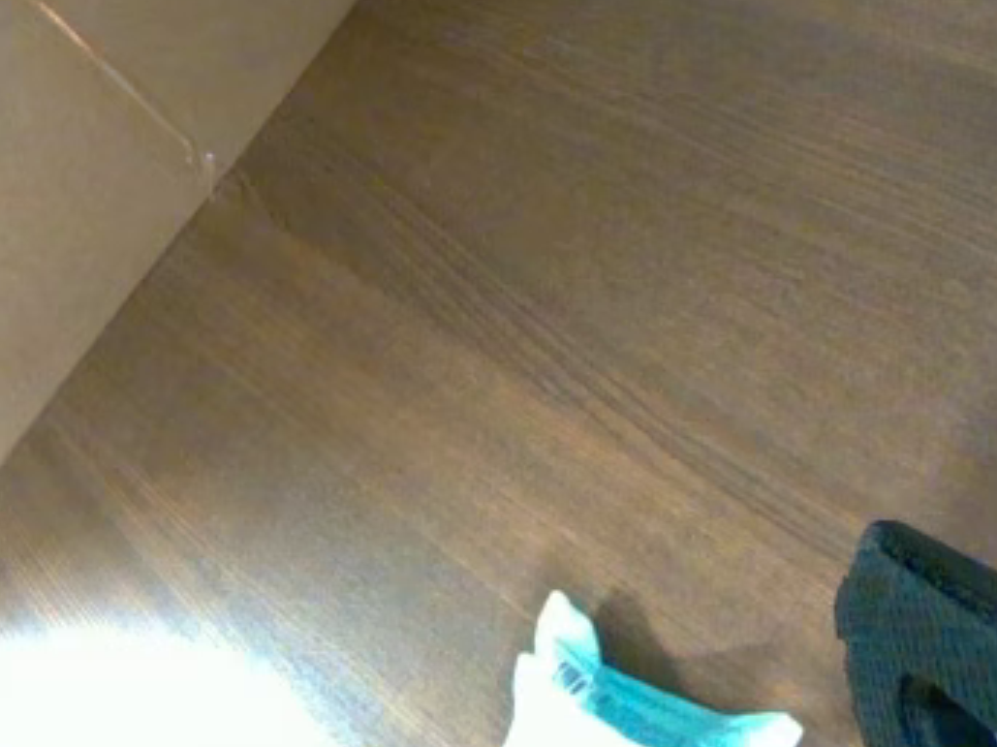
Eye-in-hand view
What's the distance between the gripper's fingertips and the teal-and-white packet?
375mm
